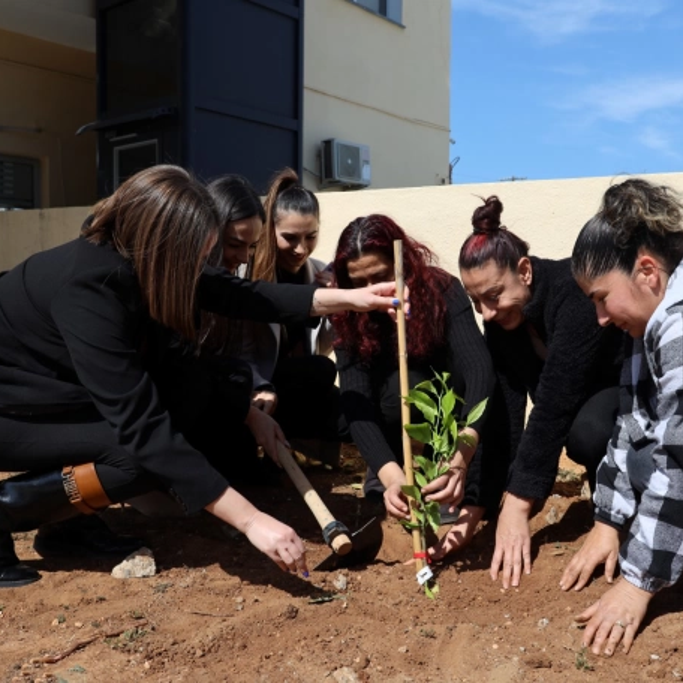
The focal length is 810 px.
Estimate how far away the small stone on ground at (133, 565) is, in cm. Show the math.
Opposite edges: (112, 569), (156, 569)
Actual span ≈ 12.4 cm
Apparent span = 156 - 112 = 44 px
Distance = focal length * actual span / apparent span = 810 * 12.4 / 44 = 228.3 cm
